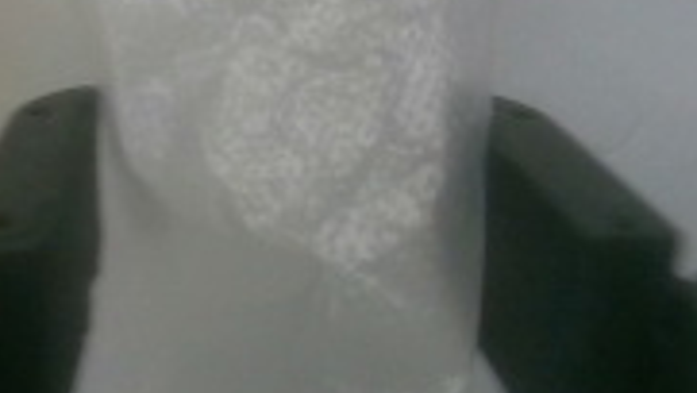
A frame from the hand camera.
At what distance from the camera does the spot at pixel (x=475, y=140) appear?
0.102 meters or so.

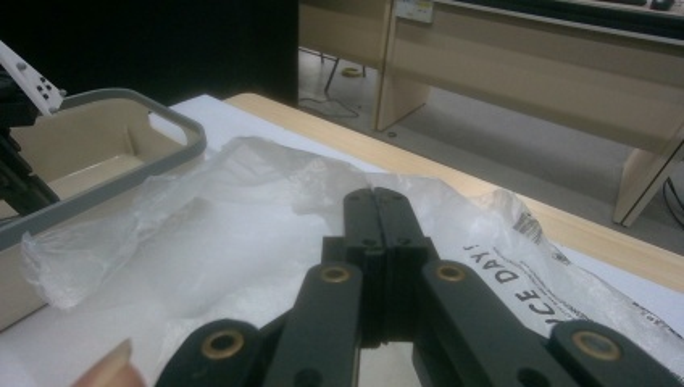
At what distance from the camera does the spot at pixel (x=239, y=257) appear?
0.341 meters or so.

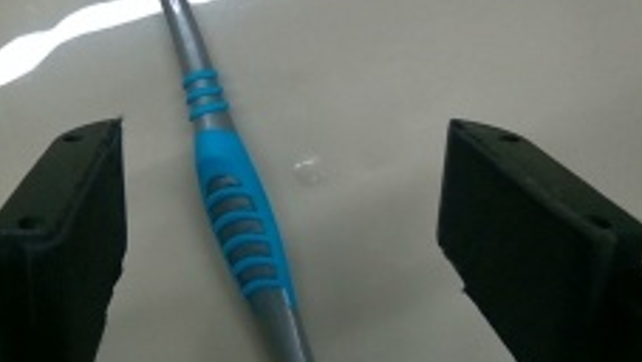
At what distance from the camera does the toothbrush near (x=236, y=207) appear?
0.125 meters or so.

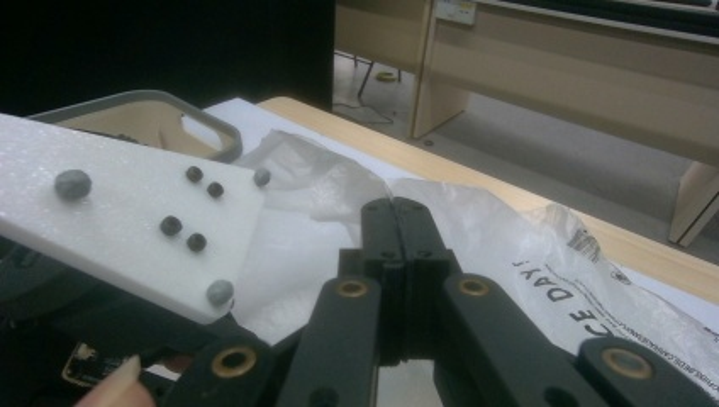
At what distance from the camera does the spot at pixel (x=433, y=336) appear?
0.098 meters or so.

